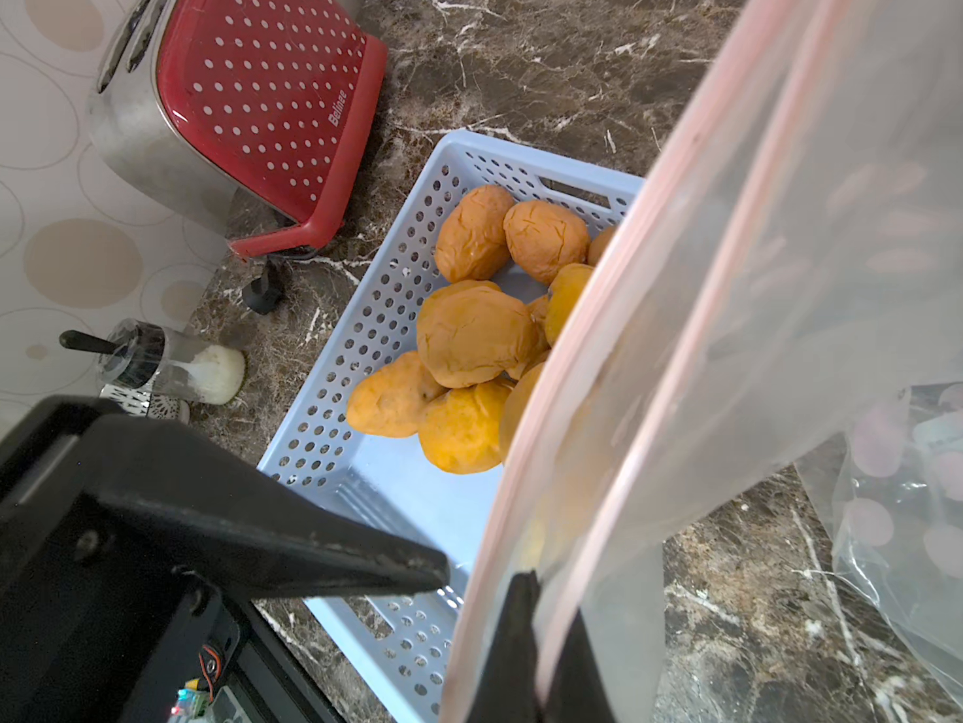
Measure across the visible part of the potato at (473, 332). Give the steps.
Physical span ≈ 8.3 cm
Edges: (417, 343), (535, 321)
Span in pixels = √((535 - 417)² + (343 - 321)²) = 120 px
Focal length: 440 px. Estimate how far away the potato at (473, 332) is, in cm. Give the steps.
Distance = focal length · physical span / span in pixels = 440 · 8.3 / 120 = 30.4 cm
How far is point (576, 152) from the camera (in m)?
0.420
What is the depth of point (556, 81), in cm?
45.5
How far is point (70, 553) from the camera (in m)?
0.091
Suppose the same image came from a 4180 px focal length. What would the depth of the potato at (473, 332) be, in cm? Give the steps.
Distance = focal length · physical span / span in pixels = 4180 · 8.3 / 120 = 289.1 cm
